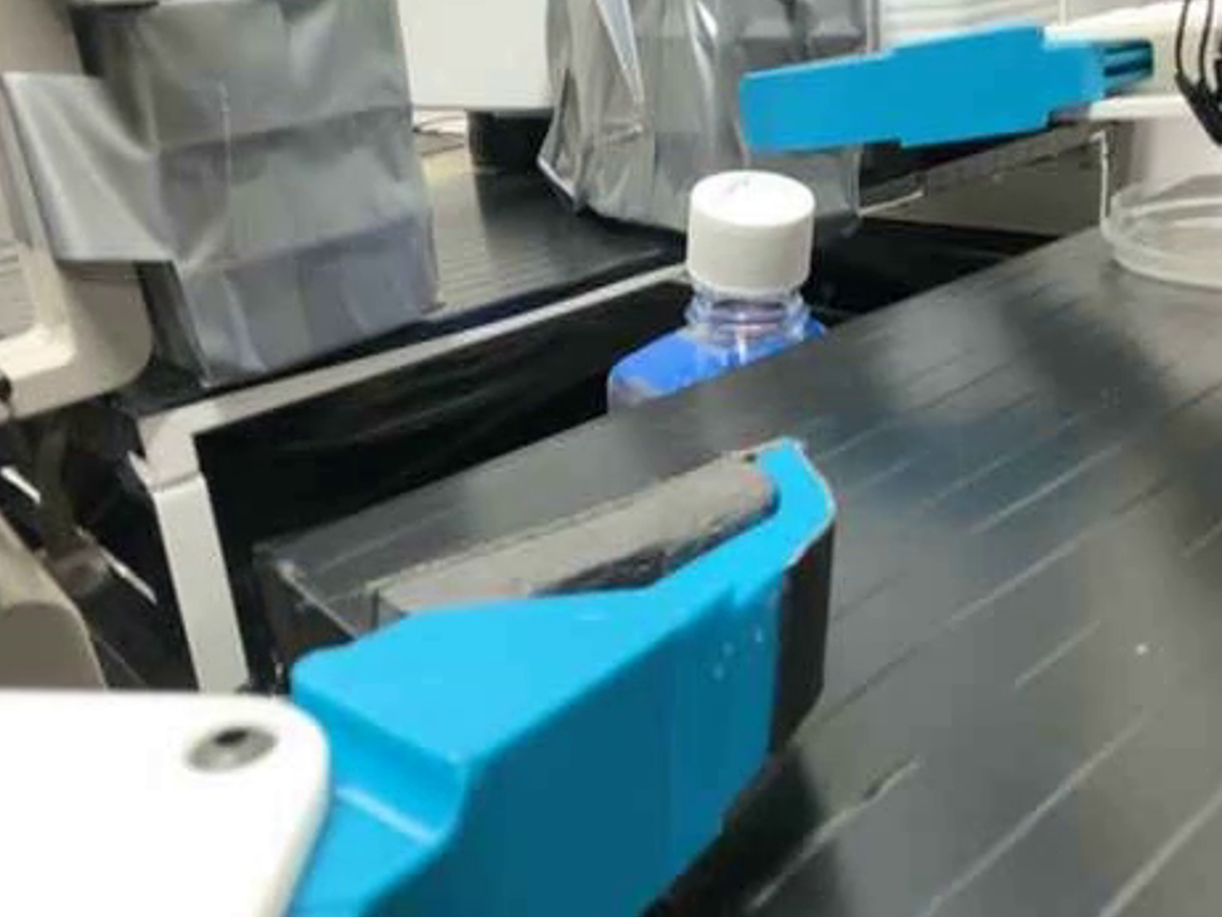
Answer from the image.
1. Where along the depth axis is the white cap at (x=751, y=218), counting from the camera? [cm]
34.3 centimeters.
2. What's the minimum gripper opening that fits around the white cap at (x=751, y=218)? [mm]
38 millimeters.
